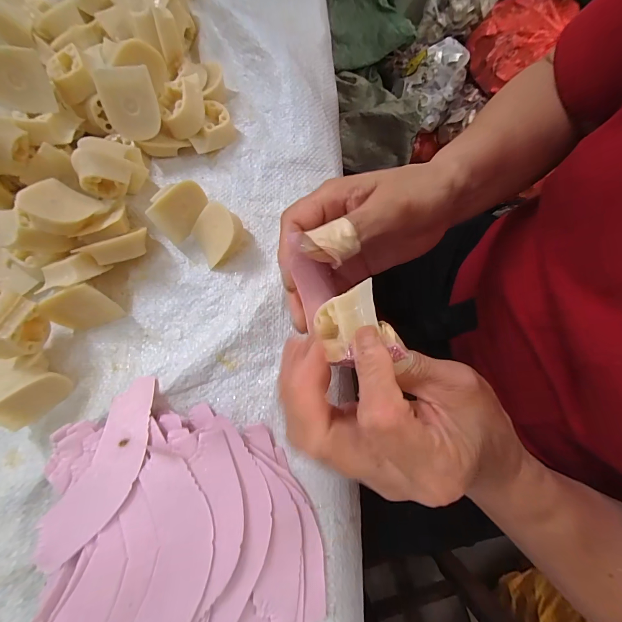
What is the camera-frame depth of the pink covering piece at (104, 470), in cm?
19.8
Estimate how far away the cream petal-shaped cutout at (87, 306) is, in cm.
23.0
